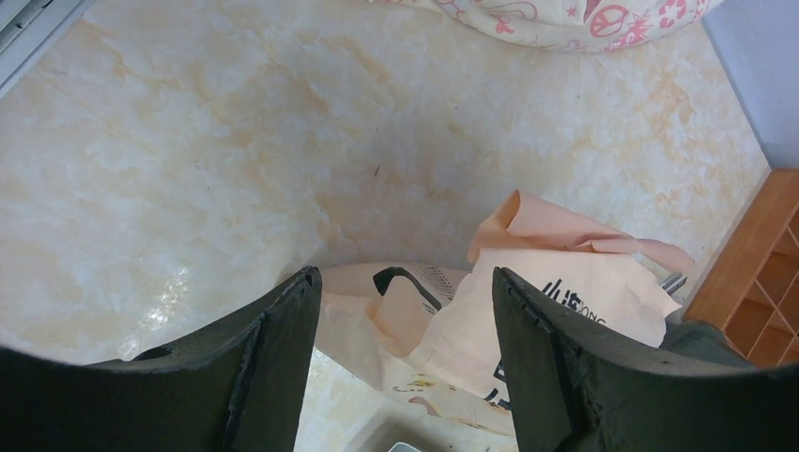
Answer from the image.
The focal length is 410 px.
> Left/right offset of the bag at [575, 250] with respect to the end effector?
a: right by 0.08 metres
b: left by 0.08 metres
a
> Report the distance the bag at [575, 250] lies ahead of the fingertips along the gripper's heading.
a: 0.02 metres
b: 0.07 metres
c: 0.04 metres
c
